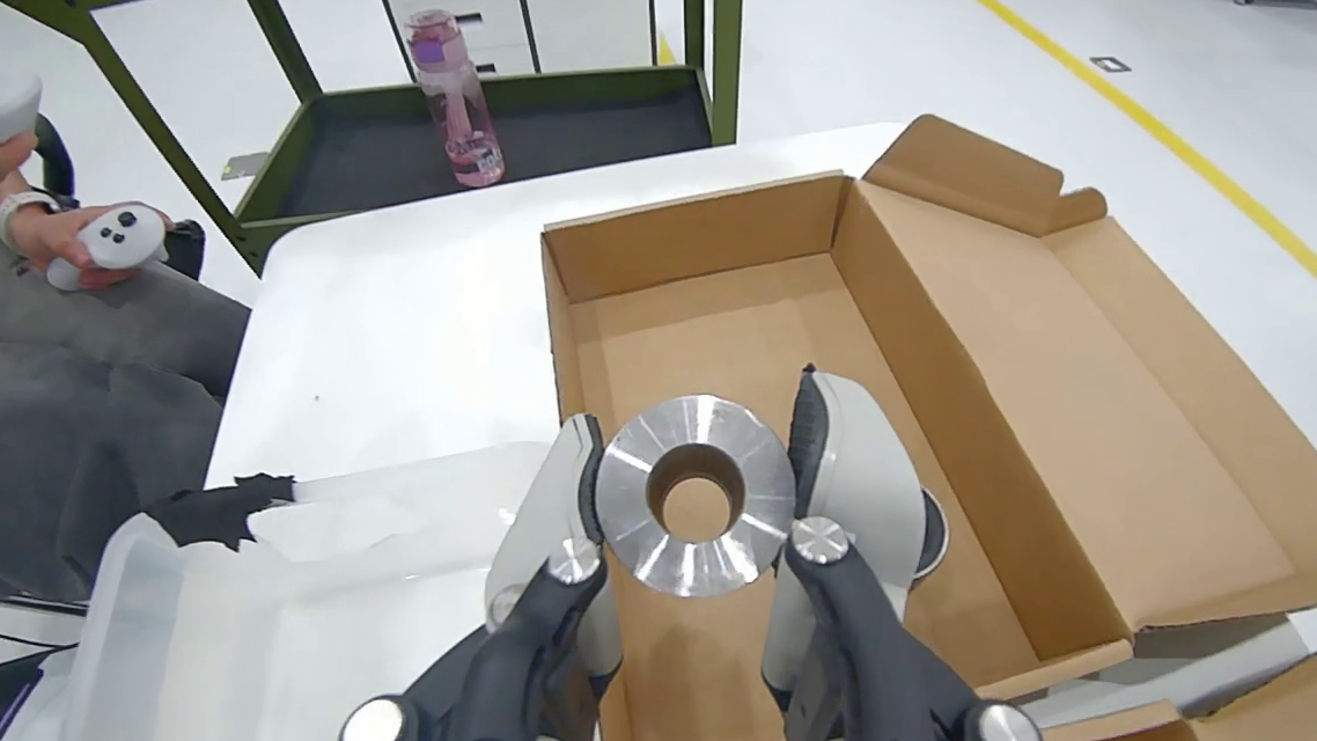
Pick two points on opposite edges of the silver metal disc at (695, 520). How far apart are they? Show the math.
True size ≈ 4.0 cm
Endpoints: (695, 395), (695, 596)
Size in the image = 596 − 395 = 201 px
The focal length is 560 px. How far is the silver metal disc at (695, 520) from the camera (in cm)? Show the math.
Distance from the camera = focal length × true size ÷ size in the image = 560 × 4.0 ÷ 201 = 11.1 cm
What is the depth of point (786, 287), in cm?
40.7
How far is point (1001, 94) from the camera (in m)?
1.75
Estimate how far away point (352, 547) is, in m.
0.27
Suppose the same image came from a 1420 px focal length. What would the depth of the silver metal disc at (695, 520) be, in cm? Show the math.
Distance from the camera = focal length × true size ÷ size in the image = 1420 × 4.0 ÷ 201 = 28.3 cm
